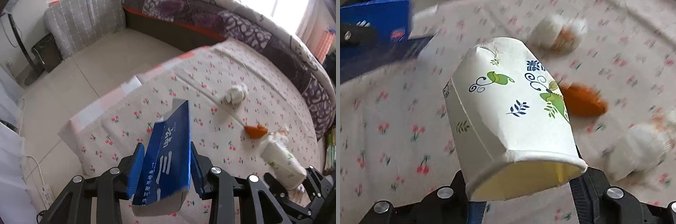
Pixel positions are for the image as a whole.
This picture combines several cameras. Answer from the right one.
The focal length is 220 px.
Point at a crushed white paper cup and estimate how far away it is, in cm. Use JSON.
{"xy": [511, 114], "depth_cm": 7.5}
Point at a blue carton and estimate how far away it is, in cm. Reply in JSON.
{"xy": [389, 20], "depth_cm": 15.7}
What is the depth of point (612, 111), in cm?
20.5
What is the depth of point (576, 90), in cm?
19.3
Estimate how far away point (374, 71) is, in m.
0.234
